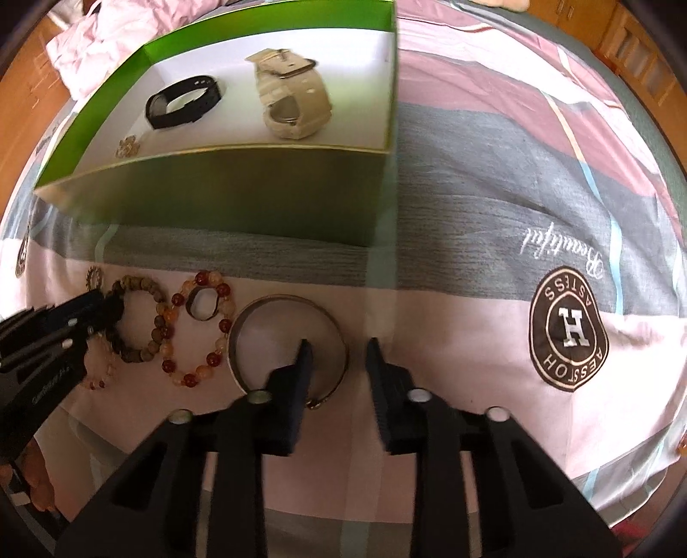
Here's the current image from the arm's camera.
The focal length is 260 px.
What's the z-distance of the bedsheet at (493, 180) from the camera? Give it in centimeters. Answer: 14.6 cm
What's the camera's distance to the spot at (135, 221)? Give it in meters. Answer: 0.141 m
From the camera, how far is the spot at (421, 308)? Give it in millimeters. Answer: 128 mm
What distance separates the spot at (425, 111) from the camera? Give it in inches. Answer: 6.5 in
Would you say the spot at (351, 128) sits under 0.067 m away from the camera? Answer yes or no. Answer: no
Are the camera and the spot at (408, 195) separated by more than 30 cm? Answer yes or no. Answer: no
